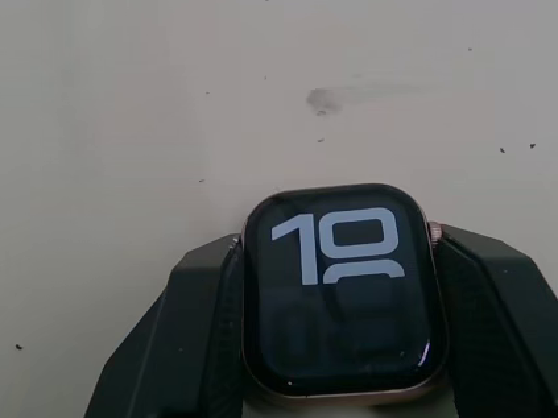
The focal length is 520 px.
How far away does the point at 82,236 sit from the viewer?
0.113 metres

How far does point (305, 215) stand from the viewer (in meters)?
0.096

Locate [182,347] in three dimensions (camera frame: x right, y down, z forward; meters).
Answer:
(-0.012, 0.017, 0.065)

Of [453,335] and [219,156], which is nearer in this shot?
[453,335]

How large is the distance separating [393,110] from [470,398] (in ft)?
0.241

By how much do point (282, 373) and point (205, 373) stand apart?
0.025 metres

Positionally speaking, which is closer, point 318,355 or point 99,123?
point 318,355

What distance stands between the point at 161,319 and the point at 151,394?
1.2cm

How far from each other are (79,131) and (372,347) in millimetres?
85

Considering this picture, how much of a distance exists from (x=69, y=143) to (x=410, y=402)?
0.094 meters

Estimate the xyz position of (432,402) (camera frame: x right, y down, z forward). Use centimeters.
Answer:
(2.9, 3.6, 9.8)

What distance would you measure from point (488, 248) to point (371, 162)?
0.042 metres

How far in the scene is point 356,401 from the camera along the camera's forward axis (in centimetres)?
8.7

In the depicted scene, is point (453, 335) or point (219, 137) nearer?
point (453, 335)

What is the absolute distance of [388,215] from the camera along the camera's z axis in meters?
0.095

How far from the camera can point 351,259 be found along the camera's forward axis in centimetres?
9.1

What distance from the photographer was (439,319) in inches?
3.36

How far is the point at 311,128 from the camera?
0.411ft

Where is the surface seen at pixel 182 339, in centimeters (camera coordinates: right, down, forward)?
(-1.2, 1.6, 6.6)

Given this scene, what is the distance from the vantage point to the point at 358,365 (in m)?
0.083

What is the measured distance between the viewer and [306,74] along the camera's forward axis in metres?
0.135
